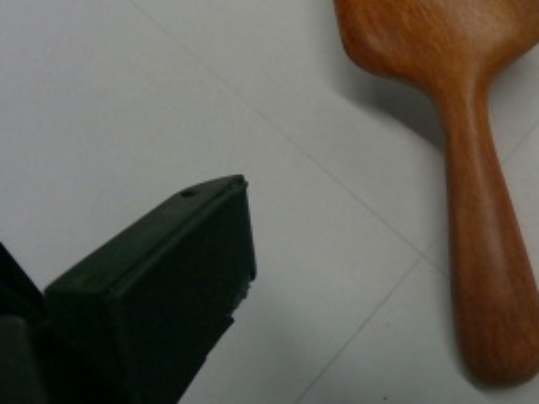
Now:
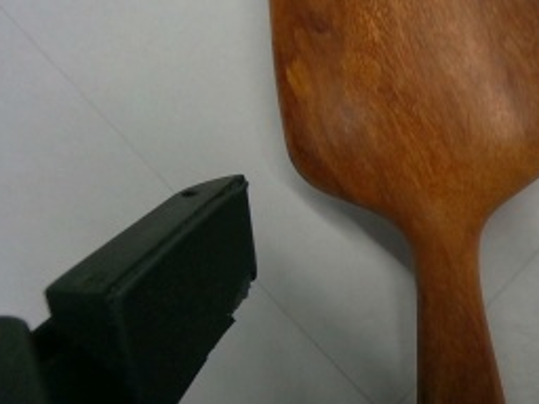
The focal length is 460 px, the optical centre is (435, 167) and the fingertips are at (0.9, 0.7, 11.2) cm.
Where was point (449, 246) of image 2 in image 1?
[465, 95]
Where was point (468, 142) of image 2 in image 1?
[474, 20]
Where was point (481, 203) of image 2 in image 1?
[486, 63]
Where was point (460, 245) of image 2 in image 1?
[473, 94]
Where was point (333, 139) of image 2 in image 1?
[377, 27]
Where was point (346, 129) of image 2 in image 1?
[386, 18]
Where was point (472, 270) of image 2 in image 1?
[484, 116]
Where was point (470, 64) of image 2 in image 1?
out of view
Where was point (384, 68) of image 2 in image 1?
out of view
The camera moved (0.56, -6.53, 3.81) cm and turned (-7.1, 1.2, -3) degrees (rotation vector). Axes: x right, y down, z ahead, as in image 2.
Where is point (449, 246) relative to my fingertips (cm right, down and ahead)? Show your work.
Match in image 1: (465, 95)
Lens distortion: small
With the camera's turn undone = (465, 95) rotated by (7.1, -1.2, 3) degrees = (461, 37)
Parallax in y = 37 - 246 = -209 px
Pixels from centre = 37 - 167 = -130 px
Depth = (focal length * move down - pixels from centre * move ahead) / parallax = (460 * (-6.53) - (-130) * 3.81) / (-209) = (-3003.8 - (-495.3)) / (-209) = -2508.5 / (-209) = 12.0 cm
Right of the camera = (x - centre x) * depth / focal length = (449 - 435) * 12.0 / 460 = 0.4 cm
Down from the camera = (y - centre y) * depth / focal length = (246 - 167) * 12.0 / 460 = 2.1 cm
Offset = (right, down, depth) - fingertips = (0.4, 2.1, 12.0) - (0.9, 0.7, 11.2) = (-0.5, 1.4, 0.8) cm
Between the fingers? maybe
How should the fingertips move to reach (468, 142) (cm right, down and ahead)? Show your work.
Match in image 1: (474, 20)
Lens distortion: small
With the camera's turn undone = (474, 20) rotated by (7.1, -1.2, 3) degrees = (476, -43)
Parallax in y = -43 - 142 = -185 px
Pixels from centre = -43 - 167 = -210 px
Depth = (focal length * move down - pixels from centre * move ahead) / parallax = (460 * (-6.53) - (-210) * 3.81) / (-185) = (-3003.8 - (-800.1)) / (-185) = -2203.7 / (-185) = 11.9 cm
Right of the camera = (x - centre x) * depth / focal length = (468 - 435) * 11.9 / 460 = 0.9 cm
Down from the camera = (y - centre y) * depth / focal length = (142 - 167) * 11.9 / 460 = -0.6 cm
Offset = (right, down, depth) - fingertips = (0.9, -0.6, 11.9) - (0.9, 0.7, 11.2) = (0.0, -1.3, 0.7) cm
Between the fingers? maybe
